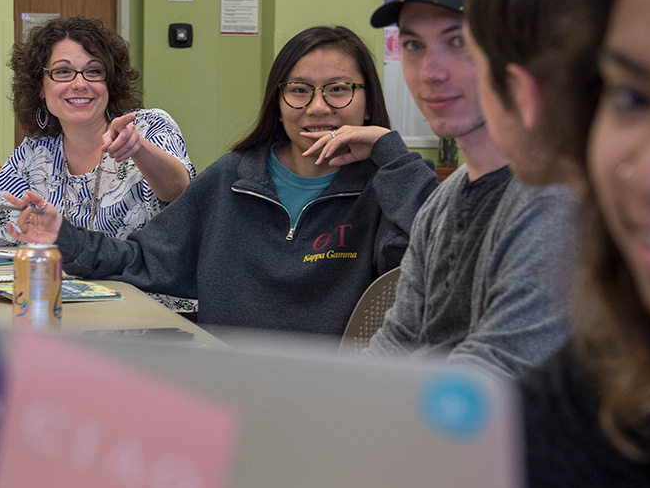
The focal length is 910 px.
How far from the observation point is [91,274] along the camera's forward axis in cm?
208

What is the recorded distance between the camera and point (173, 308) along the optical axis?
2.26 metres

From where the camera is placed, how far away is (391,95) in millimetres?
5673

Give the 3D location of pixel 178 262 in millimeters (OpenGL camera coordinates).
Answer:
(-343, -43, -2148)

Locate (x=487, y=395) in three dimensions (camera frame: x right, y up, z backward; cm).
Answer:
(6, -6, -34)

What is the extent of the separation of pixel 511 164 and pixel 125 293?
1153 mm

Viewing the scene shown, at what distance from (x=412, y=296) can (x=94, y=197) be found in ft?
4.58

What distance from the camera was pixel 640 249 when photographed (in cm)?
50

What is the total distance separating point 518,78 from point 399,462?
0.63 m

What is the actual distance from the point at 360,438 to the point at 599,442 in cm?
36

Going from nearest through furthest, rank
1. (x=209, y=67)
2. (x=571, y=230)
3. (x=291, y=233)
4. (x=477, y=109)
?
(x=571, y=230)
(x=477, y=109)
(x=291, y=233)
(x=209, y=67)

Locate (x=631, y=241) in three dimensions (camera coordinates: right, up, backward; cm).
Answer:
(18, 0, -51)

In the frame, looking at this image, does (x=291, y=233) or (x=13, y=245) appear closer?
(x=291, y=233)

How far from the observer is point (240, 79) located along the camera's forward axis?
18.3 ft

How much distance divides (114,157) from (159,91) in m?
3.38

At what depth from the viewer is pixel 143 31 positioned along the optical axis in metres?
5.58

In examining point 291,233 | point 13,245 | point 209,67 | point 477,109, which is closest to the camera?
point 477,109

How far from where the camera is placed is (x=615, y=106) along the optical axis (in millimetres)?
518

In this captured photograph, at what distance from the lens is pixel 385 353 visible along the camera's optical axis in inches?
52.8

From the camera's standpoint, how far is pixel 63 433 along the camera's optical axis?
41 centimetres

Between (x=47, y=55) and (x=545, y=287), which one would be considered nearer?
(x=545, y=287)

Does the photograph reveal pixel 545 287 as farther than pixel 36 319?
No

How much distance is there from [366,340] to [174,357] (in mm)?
1375
